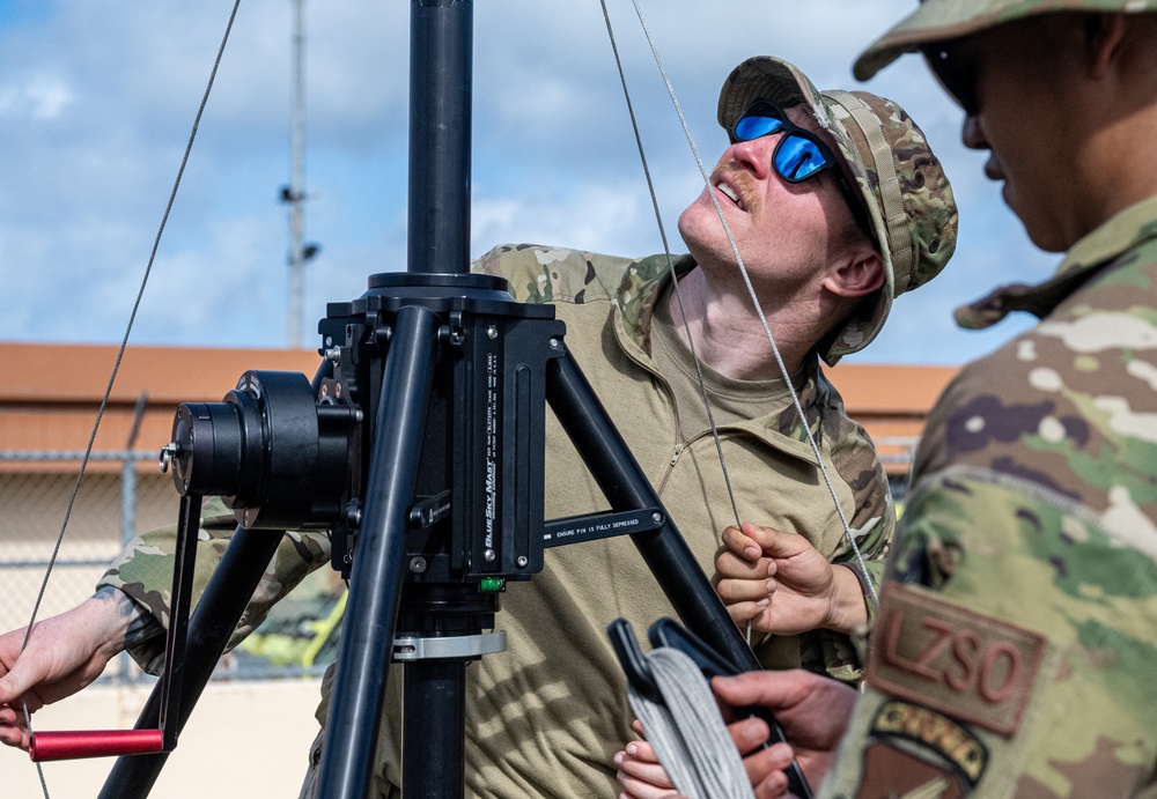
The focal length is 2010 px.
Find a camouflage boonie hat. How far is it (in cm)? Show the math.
Location: (876, 178)
Endpoints: (767, 56), (927, 280)
Size in pixels = sqrt((927 - 767)^2 + (280 - 56)^2) = 275 px
Real size: about 25.7 cm
Distance from the camera = focal length * real size / size in pixels = 2010 * 25.7 / 275 = 187.8 cm
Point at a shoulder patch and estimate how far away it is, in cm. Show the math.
Location: (953, 659)
Endpoints: (877, 627), (1030, 692)
Size in pixels = sqrt((1030 - 877)^2 + (692 - 627)^2) = 166 px
Real size: about 9.0 cm
Distance from the camera = focal length * real size / size in pixels = 2010 * 9.0 / 166 = 109.0 cm
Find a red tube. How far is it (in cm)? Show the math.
Location: (94, 744)
Endpoints: (28, 747), (162, 740)
Size in pixels = sqrt((162 - 28)^2 + (747 - 740)^2) = 134 px
Real size: about 9.7 cm
Distance from the camera = focal length * real size / size in pixels = 2010 * 9.7 / 134 = 145.5 cm
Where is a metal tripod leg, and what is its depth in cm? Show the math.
Location: (639, 496)
Endpoints: (551, 362), (745, 670)
Size in pixels = sqrt((745 - 551)^2 + (670 - 362)^2) = 364 px
Real size: about 26.9 cm
Distance from the camera = focal length * real size / size in pixels = 2010 * 26.9 / 364 = 148.5 cm
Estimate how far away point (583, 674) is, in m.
1.78
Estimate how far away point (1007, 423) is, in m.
1.09
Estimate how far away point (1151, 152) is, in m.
1.15
